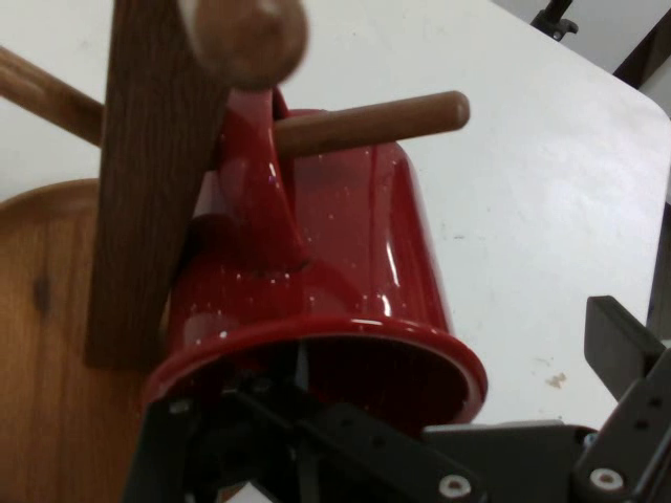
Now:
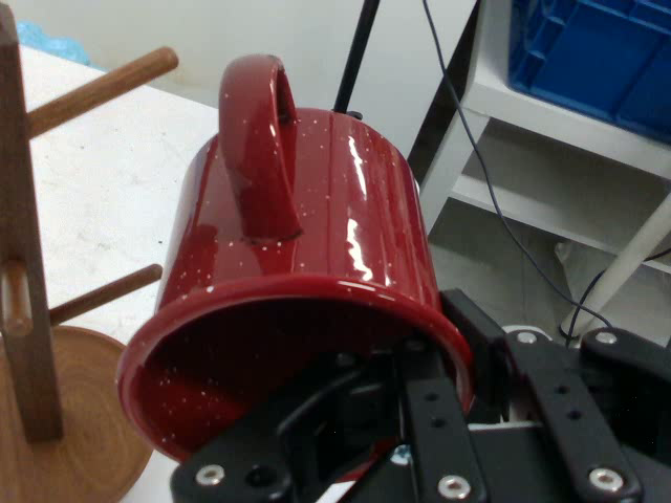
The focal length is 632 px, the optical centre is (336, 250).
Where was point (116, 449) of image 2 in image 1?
hidden
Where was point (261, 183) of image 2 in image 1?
moved
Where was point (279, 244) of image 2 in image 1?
moved
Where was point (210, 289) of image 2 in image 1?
moved
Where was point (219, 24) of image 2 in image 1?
out of view
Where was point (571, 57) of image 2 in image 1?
out of view
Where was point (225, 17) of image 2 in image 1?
out of view
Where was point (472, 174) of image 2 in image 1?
hidden
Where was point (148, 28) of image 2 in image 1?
out of view
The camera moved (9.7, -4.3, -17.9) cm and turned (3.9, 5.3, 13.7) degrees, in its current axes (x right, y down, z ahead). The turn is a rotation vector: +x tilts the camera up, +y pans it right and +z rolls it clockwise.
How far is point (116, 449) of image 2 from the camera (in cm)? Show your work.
In image 1: hidden, so can't triangulate
Depth by eye ≈ 40.8 cm
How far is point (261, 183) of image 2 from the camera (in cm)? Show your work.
In image 1: it moved, so can't triangulate
Depth by eye ≈ 14.1 cm
